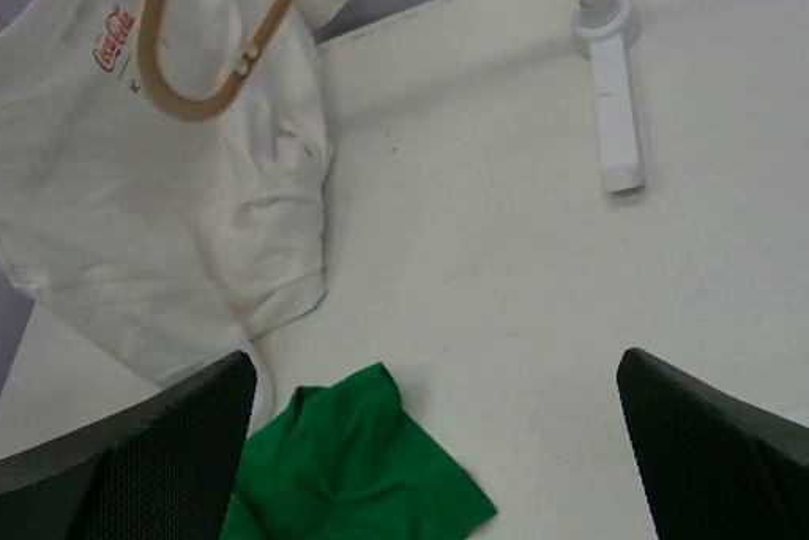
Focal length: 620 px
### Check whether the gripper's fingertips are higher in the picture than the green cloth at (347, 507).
Yes.

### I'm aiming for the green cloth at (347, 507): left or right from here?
Left.

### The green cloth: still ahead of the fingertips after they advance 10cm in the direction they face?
No.

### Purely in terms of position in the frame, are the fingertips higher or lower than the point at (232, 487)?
Higher.

